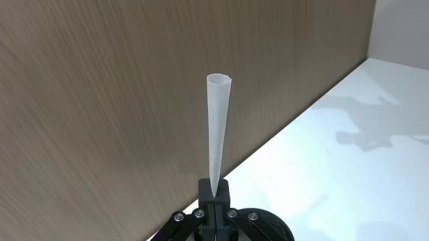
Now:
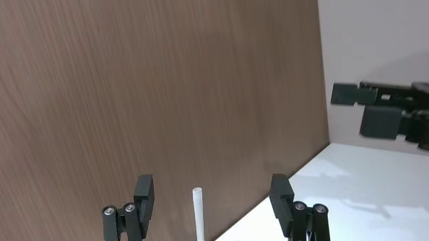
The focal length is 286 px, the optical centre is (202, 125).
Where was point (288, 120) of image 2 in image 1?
[328, 34]
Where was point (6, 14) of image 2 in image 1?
out of view
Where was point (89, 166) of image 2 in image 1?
[104, 108]
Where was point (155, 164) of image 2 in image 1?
[177, 99]
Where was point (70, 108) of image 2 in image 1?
[72, 42]
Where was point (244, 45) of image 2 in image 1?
out of view
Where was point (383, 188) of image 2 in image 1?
[423, 120]
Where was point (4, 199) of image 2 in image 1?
[15, 153]
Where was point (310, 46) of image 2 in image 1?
out of view
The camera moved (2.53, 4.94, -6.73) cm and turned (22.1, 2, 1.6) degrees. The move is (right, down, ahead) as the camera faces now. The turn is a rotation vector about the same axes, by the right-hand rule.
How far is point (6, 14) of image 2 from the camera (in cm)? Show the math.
Same point in image 1: out of view, so can't triangulate
Estimated depth ≈ 28.1 cm
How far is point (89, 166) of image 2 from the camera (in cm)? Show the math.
Same point in image 1: (104, 108)
Lens distortion: small
Corrected for the turn = (104, 108) rotated by (-22.1, -2, -1.6) degrees = (88, 226)
Parallax in y = 226 − 166 = 60 px
Pixels from centre = 226 − 125 = 101 px
Depth = (focal length × move down − pixels from centre × move ahead) ÷ parallax = (286 × 4.94 − 101 × (-6.73)) ÷ 60 = (1412.84 − (-679.73)) ÷ 60 = 2092.57 ÷ 60 = 34.9 cm
